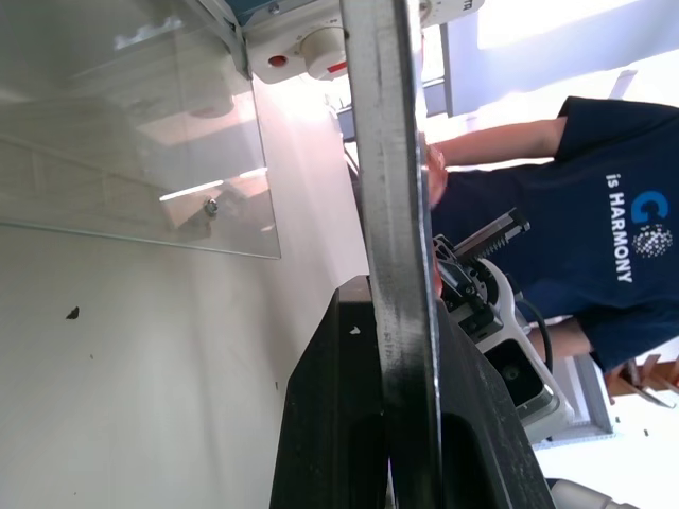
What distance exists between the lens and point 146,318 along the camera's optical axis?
0.177m

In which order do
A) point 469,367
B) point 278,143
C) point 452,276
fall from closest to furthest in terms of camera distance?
1. point 469,367
2. point 452,276
3. point 278,143

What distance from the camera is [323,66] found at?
0.283m

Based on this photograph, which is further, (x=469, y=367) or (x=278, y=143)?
(x=278, y=143)

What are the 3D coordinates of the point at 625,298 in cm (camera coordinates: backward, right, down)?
(-70.5, 48.8, 7.3)

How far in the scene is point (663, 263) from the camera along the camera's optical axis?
2.210ft

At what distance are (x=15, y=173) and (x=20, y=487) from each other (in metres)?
0.096

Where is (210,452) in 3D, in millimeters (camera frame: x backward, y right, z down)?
(-199, -61, 94)

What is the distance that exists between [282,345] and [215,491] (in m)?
0.113

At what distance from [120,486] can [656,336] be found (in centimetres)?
84.9

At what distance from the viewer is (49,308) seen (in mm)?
136

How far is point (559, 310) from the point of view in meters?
0.761

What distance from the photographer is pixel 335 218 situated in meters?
0.523

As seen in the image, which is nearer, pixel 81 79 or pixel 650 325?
pixel 81 79

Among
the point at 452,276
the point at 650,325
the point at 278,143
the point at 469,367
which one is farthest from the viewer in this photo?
the point at 650,325

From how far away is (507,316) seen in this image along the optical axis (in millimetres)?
224

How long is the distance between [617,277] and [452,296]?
627 millimetres

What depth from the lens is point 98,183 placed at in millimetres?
166

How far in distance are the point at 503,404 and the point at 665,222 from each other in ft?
2.584

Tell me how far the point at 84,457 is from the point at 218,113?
0.213m

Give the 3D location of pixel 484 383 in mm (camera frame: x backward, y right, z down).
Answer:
(-67, 23, 21)

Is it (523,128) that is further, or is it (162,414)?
(523,128)

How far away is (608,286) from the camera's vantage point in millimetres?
707
